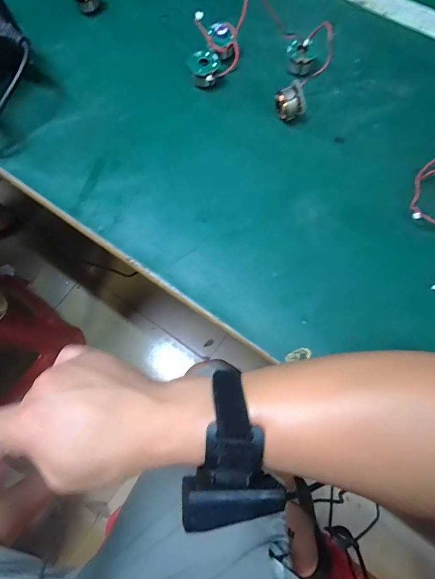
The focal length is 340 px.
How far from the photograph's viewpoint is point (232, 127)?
1.146 feet

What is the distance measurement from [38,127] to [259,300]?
0.300 metres

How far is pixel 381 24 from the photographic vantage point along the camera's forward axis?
0.380 m

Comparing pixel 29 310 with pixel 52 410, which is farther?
pixel 29 310

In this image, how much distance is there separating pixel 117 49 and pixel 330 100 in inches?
9.97

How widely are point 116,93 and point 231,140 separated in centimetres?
14.3

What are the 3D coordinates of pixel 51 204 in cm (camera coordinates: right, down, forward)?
(-16.2, -8.3, 32.8)

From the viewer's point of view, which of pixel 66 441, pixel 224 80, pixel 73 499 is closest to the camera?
pixel 66 441

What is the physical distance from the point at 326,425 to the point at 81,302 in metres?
1.050

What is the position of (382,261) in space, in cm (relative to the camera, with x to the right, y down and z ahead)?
(14.5, -2.5, 29.4)

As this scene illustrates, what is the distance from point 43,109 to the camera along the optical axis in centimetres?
36.2

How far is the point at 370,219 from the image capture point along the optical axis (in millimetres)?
308

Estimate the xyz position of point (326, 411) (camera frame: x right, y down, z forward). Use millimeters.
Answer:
(67, 75, 205)

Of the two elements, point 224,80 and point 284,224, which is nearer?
point 284,224

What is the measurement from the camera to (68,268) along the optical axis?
1169 millimetres

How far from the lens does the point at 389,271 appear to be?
290mm

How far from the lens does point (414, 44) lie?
0.369 meters

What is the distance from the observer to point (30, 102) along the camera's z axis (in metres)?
0.363

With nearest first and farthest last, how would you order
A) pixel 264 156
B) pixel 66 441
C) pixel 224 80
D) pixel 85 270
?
pixel 66 441 < pixel 264 156 < pixel 224 80 < pixel 85 270

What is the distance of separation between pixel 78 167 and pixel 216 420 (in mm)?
285

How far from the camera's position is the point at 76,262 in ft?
3.820

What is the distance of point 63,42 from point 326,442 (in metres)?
0.489
